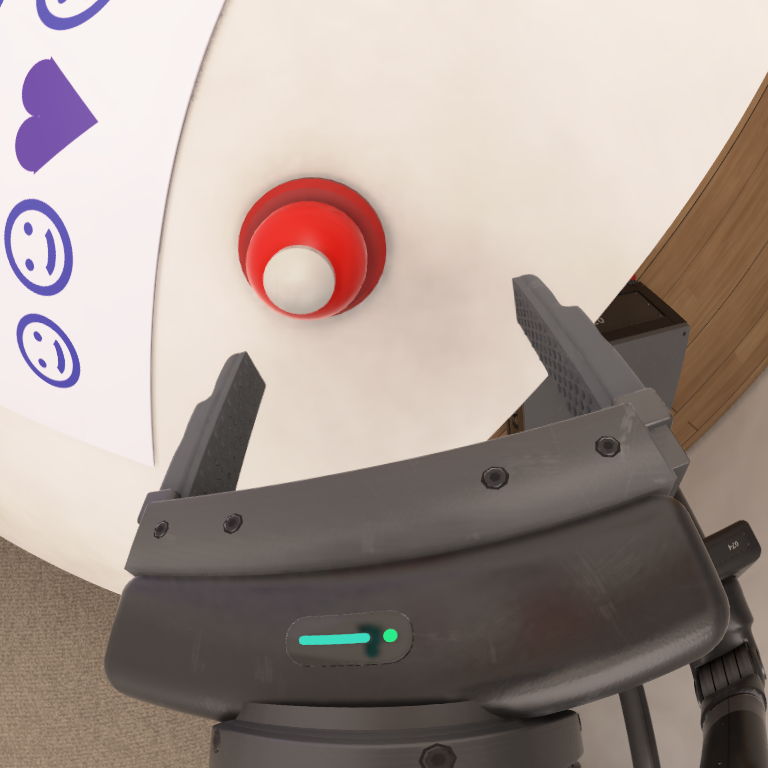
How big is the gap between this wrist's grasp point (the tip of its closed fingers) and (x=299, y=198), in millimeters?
82

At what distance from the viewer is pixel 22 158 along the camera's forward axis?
13.4 cm

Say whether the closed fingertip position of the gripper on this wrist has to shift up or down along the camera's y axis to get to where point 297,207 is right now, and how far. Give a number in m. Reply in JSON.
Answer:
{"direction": "up", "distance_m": 0.060}

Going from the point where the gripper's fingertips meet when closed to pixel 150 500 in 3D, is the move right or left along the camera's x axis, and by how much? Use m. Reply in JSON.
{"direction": "left", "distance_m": 0.066}

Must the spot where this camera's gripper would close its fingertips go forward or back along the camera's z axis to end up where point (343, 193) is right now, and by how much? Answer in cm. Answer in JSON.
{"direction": "forward", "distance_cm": 1.9}

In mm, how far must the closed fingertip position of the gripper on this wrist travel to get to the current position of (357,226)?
66

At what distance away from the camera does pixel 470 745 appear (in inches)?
1.13

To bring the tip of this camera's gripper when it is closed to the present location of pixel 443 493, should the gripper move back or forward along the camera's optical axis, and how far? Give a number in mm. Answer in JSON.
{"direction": "back", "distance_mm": 91}

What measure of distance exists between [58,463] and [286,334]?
33.1cm

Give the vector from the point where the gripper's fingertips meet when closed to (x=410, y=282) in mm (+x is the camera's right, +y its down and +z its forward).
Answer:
(17, -37, 59)

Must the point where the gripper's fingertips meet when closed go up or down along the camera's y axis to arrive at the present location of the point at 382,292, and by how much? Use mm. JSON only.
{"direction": "up", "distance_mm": 32}

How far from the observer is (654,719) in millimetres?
963

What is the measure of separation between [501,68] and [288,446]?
28.7cm

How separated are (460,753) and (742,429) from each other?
2.051 meters

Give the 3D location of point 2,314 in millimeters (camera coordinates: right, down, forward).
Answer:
(-304, -55, 198)

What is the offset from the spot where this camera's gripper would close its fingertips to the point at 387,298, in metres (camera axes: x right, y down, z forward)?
(0.004, -0.029, 0.065)

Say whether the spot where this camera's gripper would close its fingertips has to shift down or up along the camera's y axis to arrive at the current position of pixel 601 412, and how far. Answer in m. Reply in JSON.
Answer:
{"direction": "down", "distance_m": 0.025}

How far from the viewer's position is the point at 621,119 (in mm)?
148

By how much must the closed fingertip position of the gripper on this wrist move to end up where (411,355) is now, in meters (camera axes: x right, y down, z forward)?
(0.019, 0.002, 0.091)

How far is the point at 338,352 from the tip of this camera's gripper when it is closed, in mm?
92
